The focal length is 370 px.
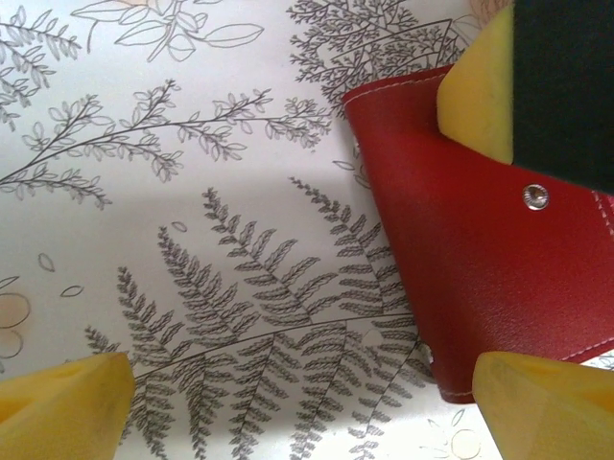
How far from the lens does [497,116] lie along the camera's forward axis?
0.087 m

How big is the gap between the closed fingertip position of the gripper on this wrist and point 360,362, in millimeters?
37

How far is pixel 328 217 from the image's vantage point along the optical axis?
129 mm

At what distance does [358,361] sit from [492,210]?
66 mm

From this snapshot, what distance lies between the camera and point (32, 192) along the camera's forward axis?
12.0 cm

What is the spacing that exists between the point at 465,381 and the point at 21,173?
15.5 cm

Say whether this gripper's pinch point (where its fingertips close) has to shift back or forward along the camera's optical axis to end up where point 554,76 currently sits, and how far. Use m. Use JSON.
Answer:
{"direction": "back", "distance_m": 0.018}

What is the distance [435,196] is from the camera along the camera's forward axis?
0.117 m

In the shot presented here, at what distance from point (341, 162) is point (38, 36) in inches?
4.34

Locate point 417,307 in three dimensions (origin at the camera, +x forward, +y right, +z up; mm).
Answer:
(121, 35, -25)

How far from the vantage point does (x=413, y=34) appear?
13.9 cm

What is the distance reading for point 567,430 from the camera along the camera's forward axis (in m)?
0.070

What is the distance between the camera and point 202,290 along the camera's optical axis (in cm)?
12.2

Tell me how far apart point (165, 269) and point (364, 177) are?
0.243ft

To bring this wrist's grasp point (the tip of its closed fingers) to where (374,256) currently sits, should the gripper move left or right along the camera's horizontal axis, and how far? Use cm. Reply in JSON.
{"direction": "right", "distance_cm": 2.0}

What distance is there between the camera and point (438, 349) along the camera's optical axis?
0.117 metres

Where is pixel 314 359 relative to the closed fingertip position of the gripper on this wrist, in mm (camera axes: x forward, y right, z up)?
(30, 0, -9)

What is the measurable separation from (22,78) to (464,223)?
152mm

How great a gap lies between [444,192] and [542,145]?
3.9 cm

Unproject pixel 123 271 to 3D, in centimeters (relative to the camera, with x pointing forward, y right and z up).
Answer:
(12.0, -6.1, -1.3)

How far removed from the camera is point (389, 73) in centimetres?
13.7

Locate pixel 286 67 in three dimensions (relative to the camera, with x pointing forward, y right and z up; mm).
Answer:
(133, -9, 58)
